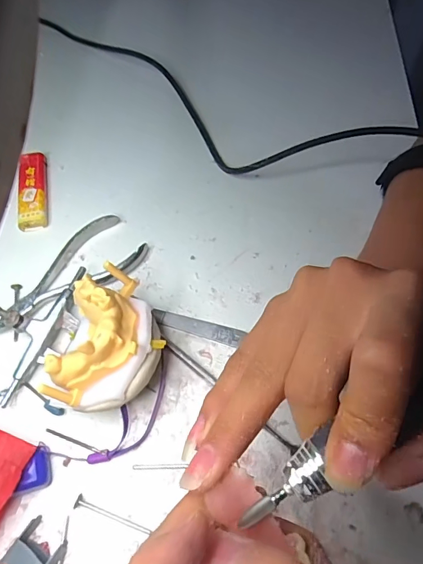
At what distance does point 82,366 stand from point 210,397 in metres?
0.09

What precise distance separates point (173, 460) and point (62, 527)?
0.229 feet

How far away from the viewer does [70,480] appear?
244 mm

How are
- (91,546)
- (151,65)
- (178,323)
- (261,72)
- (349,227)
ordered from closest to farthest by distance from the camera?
(91,546), (178,323), (349,227), (151,65), (261,72)

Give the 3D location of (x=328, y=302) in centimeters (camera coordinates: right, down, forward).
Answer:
(4.4, 0.8, 15.8)

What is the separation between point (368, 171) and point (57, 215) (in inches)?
10.46

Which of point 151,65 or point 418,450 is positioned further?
point 151,65

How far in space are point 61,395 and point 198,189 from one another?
0.666 feet

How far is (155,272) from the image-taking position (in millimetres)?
314

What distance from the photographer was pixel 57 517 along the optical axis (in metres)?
0.23

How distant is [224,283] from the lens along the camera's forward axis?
12.07 inches

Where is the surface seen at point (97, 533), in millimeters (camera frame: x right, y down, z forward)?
(-63, 138, 230)

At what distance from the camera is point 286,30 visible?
634 millimetres

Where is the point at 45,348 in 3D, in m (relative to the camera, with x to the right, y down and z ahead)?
(-0.109, 0.044, 0.274)

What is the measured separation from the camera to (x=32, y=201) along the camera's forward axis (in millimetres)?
341

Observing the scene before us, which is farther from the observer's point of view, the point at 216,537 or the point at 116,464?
the point at 116,464

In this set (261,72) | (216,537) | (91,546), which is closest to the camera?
(216,537)

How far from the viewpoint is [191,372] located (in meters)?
0.27

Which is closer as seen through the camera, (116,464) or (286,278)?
(116,464)

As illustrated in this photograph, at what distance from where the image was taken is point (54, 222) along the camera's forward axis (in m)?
0.34

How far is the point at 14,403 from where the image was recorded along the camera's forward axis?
0.870ft

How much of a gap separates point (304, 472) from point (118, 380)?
11.9cm

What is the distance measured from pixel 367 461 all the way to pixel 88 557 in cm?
17.6
